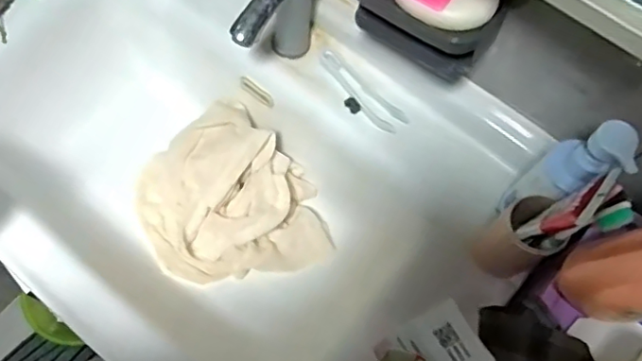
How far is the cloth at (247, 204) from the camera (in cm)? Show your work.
Endpoints: (206, 110), (317, 263)
Real size ~ 25.2 cm
Size in pixels = sqrt((317 - 206)**2 + (263 - 110)**2) = 189 px
Focal length ~ 540 px
Distance from the camera = focal length * real size / size in pixels = 540 * 25.2 / 189 = 72.0 cm
